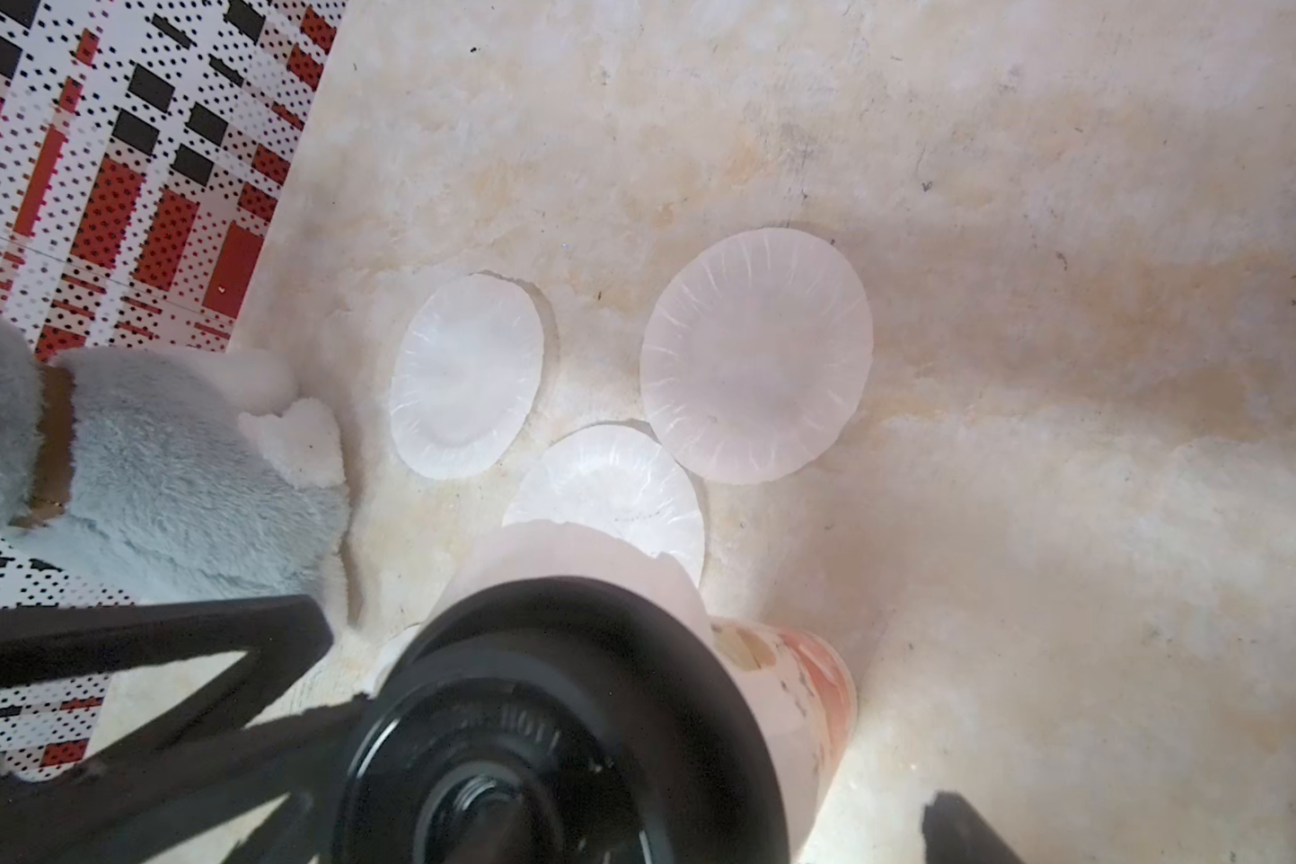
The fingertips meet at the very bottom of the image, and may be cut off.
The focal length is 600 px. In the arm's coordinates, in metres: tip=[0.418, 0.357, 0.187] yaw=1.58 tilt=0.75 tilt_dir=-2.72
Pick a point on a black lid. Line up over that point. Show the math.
Black lid: pixel (718, 824)
Going straight down, the gripper lands at: (726, 853)
Offset right in the picture ≈ 0.001 m
Offset up in the picture ≈ 0.005 m
Picture right, in the arm's axes = (cos(yaw), sin(yaw)) = (cos(1.58), sin(1.58)) = (-0.009, 1.000)
Picture up, in the arm's axes = (-sin(yaw), cos(yaw)) = (-1.000, -0.009)
Move = offset right × picture right + offset up × picture up = 0.001 × (-0.009, 1.000) + 0.005 × (-1.000, -0.009) = (-0.005, 0.001) m
Goal = tip + move = (0.418, 0.357) + (-0.005, 0.001) = (0.413, 0.358) m
Distance to move = √((-0.005)² + 0.001²) = 0.005 m
Lined up before the move (within 0.02 m)? 0.005 < 0.02, so yes
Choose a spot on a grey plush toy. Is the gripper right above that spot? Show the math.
Grey plush toy: pixel (40, 466)
Going straight down, the gripper lands at: (726, 853)
Offset right in the picture ≈ -0.354 m
Offset up in the picture ≈ 0.102 m
Picture right, in the arm's axes = (cos(yaw), sin(yaw)) = (cos(1.58), sin(1.58)) = (-0.009, 1.000)
Picture up, in the arm's axes = (-sin(yaw), cos(yaw)) = (-1.000, -0.009)
Move = offset right × picture right + offset up × picture up = -0.354 × (-0.009, 1.000) + 0.102 × (-1.000, -0.009) = (-0.099, -0.355) m
Goal = tip + move = (0.418, 0.357) + (-0.099, -0.355) = (0.319, 0.002) m
Distance to move = √((-0.099)² + (-0.355)²) = 0.369 m
Lined up (within 0.02 m)? 0.369 ≥ 0.02, so no
